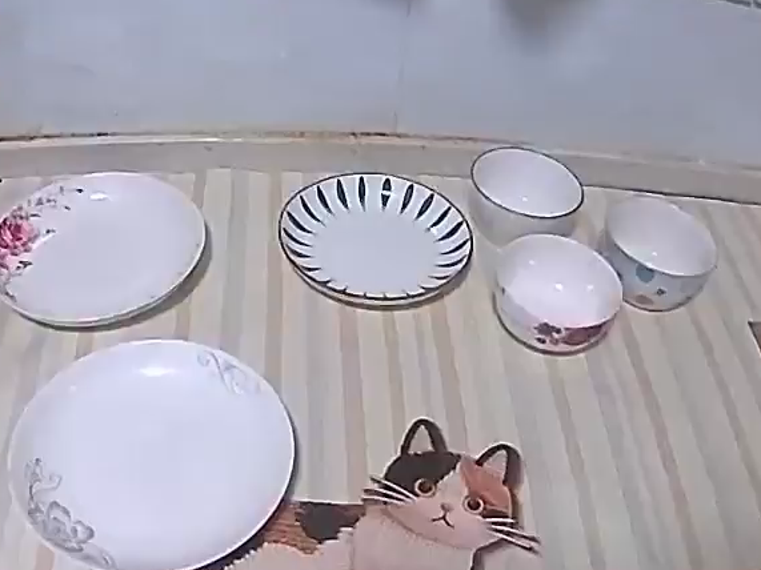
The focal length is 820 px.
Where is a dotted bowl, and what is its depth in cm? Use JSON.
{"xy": [660, 249], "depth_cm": 71.7}
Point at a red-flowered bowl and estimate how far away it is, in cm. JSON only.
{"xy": [559, 292], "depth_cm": 68.8}
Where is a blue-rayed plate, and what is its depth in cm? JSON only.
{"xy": [373, 240], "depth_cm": 77.4}
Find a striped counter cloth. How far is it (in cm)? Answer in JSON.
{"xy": [667, 441], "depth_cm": 62.7}
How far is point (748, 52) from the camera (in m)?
0.700
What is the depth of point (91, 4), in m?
0.696
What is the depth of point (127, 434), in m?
0.618
